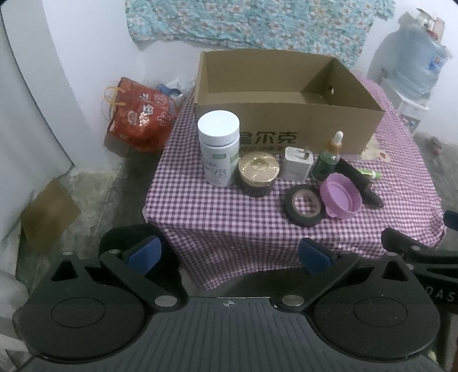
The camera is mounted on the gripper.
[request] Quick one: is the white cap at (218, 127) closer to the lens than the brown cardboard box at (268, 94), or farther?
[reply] closer
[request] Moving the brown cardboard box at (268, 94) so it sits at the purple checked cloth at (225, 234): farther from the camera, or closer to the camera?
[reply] closer
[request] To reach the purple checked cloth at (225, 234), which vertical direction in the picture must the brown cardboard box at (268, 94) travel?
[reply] down
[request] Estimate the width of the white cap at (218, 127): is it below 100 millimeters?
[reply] Yes
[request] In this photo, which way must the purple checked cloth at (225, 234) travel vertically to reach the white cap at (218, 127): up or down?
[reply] up
